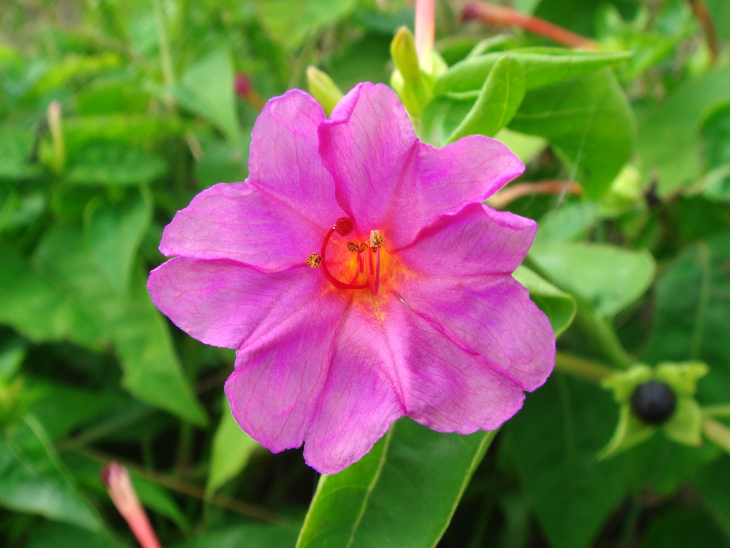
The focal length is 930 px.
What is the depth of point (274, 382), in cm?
9.1
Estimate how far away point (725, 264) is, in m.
0.148
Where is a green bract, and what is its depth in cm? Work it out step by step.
Pixel: (678, 419)
Edges: (599, 453), (707, 370)
Size in pixels = sqrt((707 - 599)^2 + (453 - 370)^2) = 136 px
Physical size ≈ 1.7 cm
Distance from the camera = focal length * physical size / size in pixels = 930 * 1.7 / 136 = 11.6 cm
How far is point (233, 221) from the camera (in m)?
0.090
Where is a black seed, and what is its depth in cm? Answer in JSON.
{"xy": [653, 402], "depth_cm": 11.6}
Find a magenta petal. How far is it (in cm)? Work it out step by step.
Pixel: (403, 166)
Edges: (321, 143), (493, 191)
Size in pixels = sqrt((493 - 321)^2 + (191 - 143)^2) = 179 px
Physical size ≈ 1.7 cm
Distance from the camera = focal length * physical size / size in pixels = 930 * 1.7 / 179 = 8.8 cm
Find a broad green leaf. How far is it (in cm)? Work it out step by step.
Pixel: (531, 64)
Edges: (436, 81), (629, 55)
Size in pixels = sqrt((629 - 436)^2 + (81 - 55)^2) = 195 px
Physical size ≈ 2.0 cm
Distance from the camera = focal length * physical size / size in pixels = 930 * 2.0 / 195 = 9.5 cm
